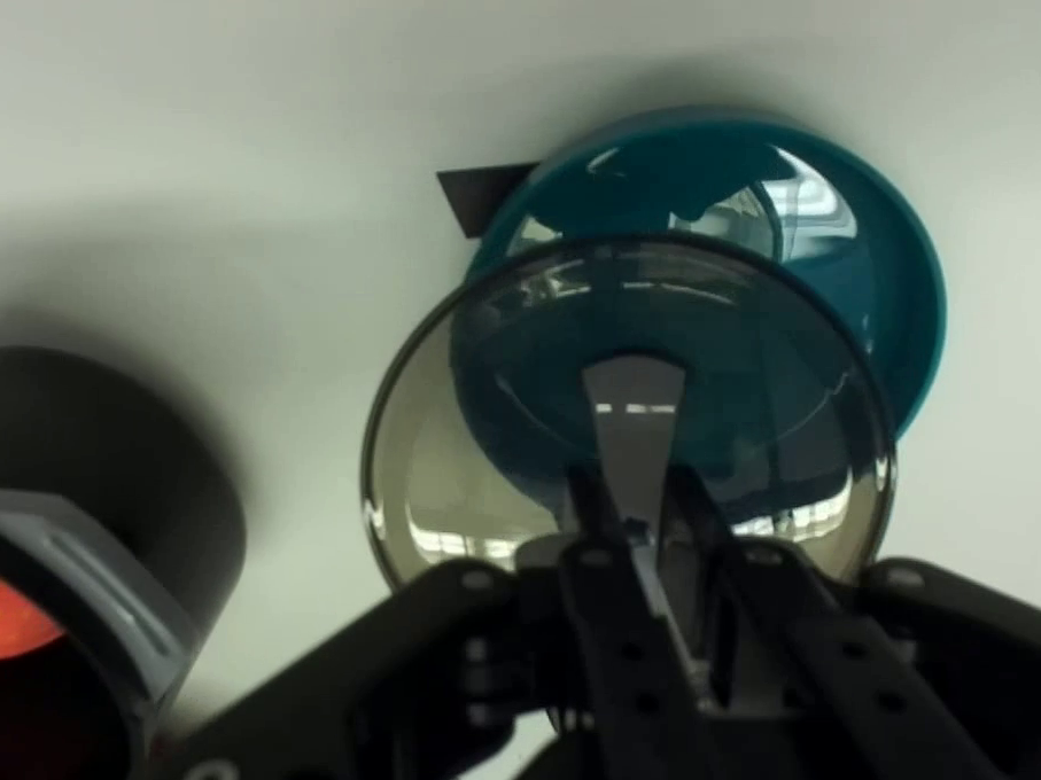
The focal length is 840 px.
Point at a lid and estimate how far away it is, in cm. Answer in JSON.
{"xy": [677, 302], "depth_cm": 16.5}
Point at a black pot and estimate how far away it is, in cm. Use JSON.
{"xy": [24, 462], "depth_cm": 19.5}
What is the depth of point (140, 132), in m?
0.211
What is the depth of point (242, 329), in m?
0.241
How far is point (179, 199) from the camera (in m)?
0.220
